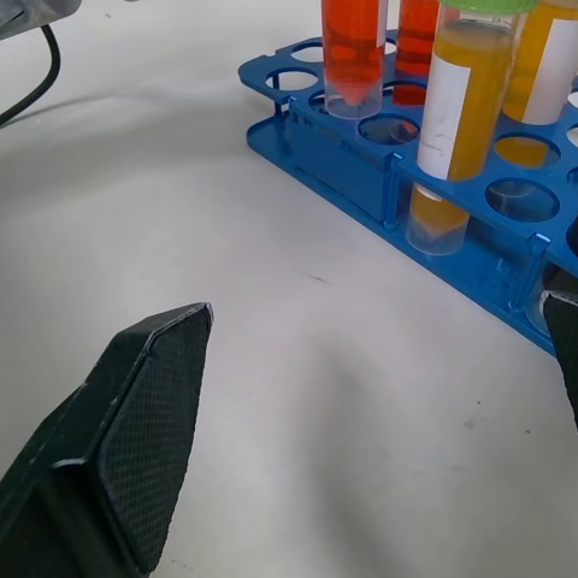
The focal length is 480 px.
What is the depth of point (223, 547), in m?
0.139
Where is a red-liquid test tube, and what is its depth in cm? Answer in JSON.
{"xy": [353, 49], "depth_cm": 20.5}
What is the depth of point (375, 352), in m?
0.187
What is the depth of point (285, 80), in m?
0.272
